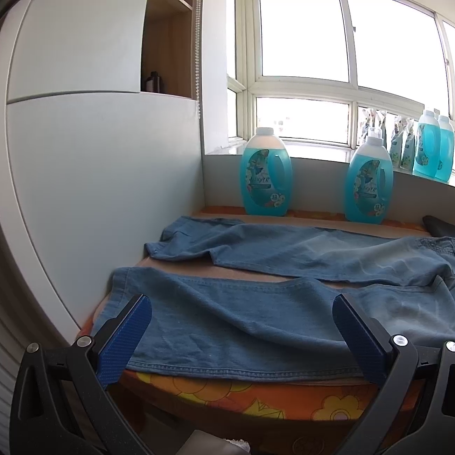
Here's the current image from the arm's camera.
Q: For this image, determine the depth of the detergent bottles. Report lengths in metres.
A: 0.609 metres
Q: how wide one of the detergent bottles is in metres?
A: 0.162 metres
Q: For the pants and the bench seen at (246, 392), whose distance to the camera is larger?
A: the pants
Q: From where this photo was taken, how far away is the white cabinet in metres?
A: 0.327 metres
